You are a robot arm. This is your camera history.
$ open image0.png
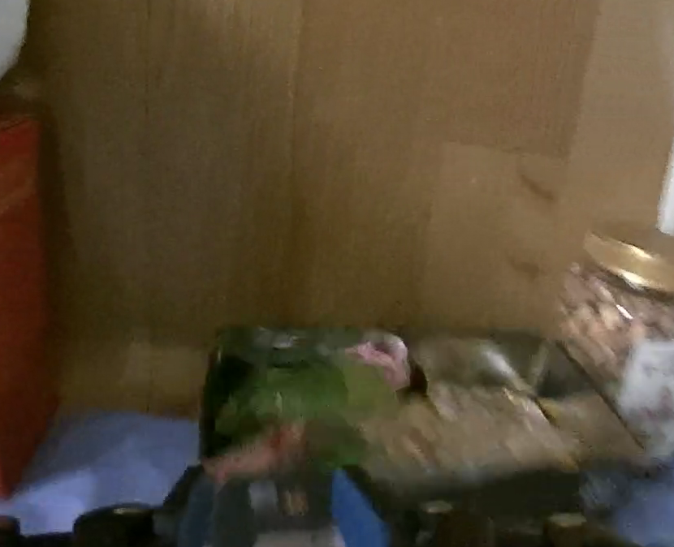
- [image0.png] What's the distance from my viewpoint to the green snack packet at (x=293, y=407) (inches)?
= 10.6
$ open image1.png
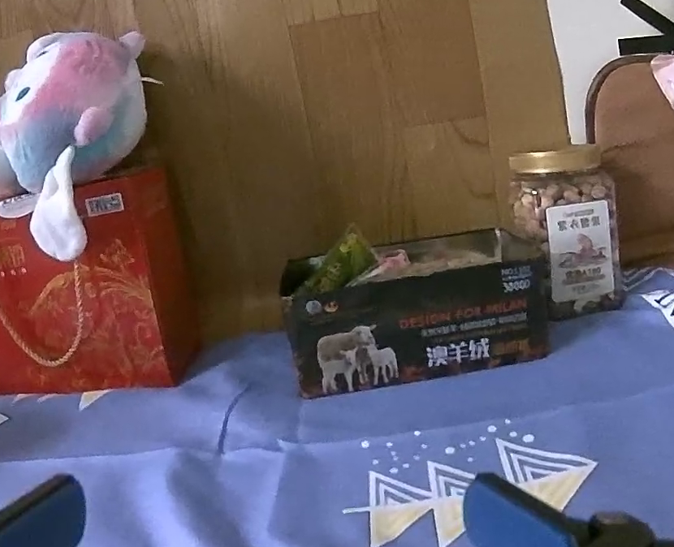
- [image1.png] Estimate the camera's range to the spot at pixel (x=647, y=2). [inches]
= 21.3
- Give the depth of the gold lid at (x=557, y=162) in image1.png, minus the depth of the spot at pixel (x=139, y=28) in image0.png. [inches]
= 7.8
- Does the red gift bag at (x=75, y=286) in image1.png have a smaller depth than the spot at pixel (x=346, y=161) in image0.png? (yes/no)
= No.
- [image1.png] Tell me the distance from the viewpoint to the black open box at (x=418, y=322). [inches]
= 17.6
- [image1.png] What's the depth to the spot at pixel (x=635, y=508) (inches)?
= 10.9
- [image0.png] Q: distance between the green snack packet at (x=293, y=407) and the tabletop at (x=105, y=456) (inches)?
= 5.2
